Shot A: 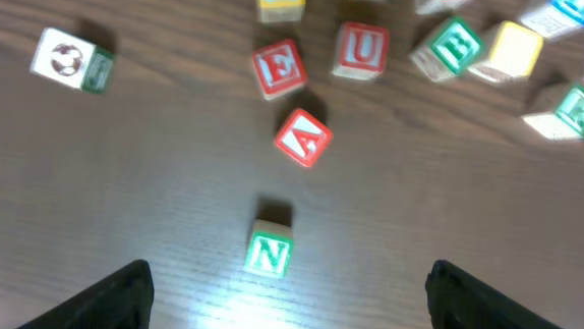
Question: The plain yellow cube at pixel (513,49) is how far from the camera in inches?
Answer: 9.0 inches

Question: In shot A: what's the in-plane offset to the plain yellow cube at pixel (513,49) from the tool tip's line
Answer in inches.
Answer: 6.2 inches to the right, 1.7 inches up

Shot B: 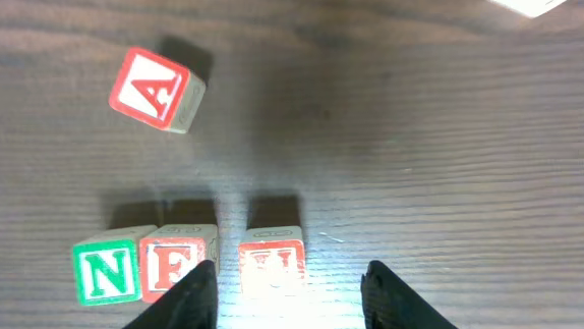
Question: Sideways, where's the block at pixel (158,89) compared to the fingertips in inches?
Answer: 2.3 inches to the left

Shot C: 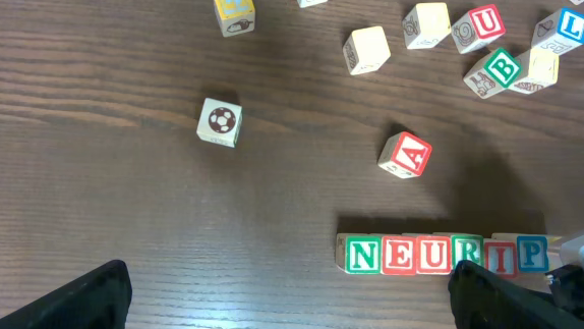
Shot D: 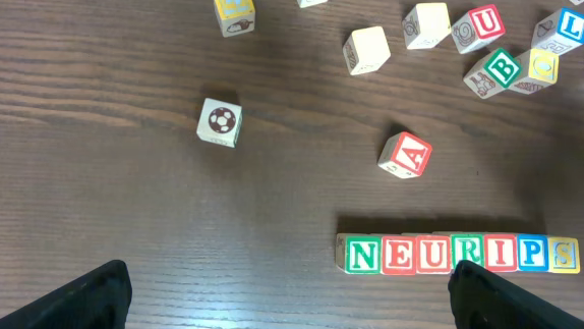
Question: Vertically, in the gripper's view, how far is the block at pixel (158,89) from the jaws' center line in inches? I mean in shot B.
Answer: 1.4 inches up

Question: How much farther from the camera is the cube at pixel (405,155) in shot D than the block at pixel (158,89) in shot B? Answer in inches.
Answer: 5.1 inches

